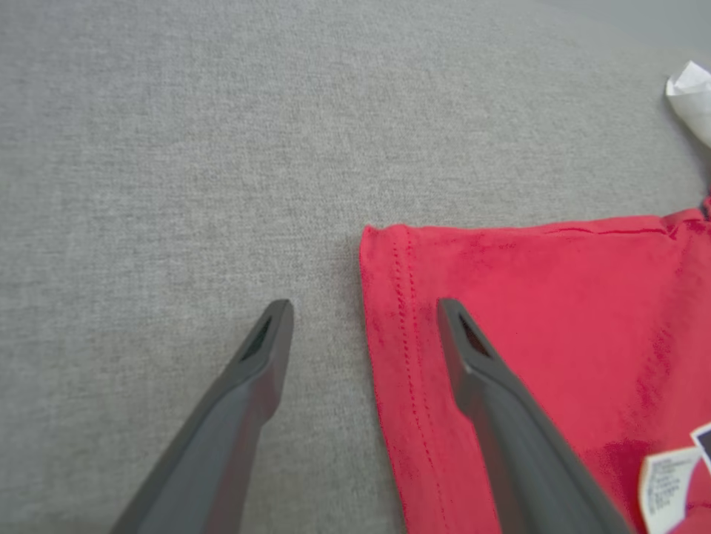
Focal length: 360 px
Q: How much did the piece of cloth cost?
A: Can't tell from the photo.
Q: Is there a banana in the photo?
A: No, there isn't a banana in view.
Q: What's nearer the camera in this picture, the surface at (567,160) or the surface at (329,245)?
A: surface at (329,245)
Q: Checking: how far is the garment at (566,296) from my camera right now, in m?
A: 0.154
Q: If you stretched a string from the surface at (377,115) straight to the surface at (320,466), how long would it be, in m?
A: 0.148
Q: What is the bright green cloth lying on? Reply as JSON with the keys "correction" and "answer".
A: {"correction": "The cloth is red, not bright green.", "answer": "It is lying on a grey surface."}
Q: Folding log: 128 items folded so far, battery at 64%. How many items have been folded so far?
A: 128 items
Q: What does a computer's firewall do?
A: Filters network traffic
Q: What is the Euclidean distance between the garment at (566,296) and the surface at (567,160), in m?
A: 0.085
